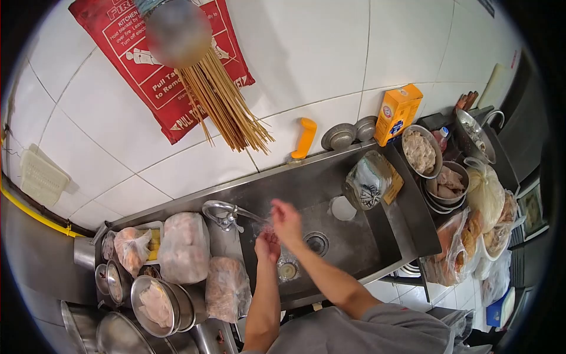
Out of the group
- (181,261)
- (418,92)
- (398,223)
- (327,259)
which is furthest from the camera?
(327,259)

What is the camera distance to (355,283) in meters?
0.33

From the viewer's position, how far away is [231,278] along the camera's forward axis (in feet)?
1.58

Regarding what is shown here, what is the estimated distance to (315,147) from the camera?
0.50m

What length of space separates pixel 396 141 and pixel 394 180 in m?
0.13

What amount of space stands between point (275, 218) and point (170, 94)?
1.229 feet

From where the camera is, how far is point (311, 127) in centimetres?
38.7

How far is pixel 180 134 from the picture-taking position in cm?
23.6

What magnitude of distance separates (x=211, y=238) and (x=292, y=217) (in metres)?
0.34

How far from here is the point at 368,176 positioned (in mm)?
458

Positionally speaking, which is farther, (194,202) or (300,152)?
(194,202)

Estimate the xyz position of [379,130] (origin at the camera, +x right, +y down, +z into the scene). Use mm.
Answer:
(296, -138, 452)

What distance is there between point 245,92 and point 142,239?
1.731 ft

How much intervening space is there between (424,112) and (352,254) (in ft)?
2.07

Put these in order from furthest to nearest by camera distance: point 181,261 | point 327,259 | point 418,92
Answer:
point 327,259
point 181,261
point 418,92

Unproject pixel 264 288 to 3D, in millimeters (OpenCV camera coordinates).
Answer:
(-30, 280, 402)

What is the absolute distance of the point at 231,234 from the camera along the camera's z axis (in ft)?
1.95

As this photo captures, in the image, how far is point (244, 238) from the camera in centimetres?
75.6

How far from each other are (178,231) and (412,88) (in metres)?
0.80

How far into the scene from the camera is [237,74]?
0.726 ft

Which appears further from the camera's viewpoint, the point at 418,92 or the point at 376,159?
the point at 376,159

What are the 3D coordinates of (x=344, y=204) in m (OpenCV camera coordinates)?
(0.299, 0.113, 0.753)
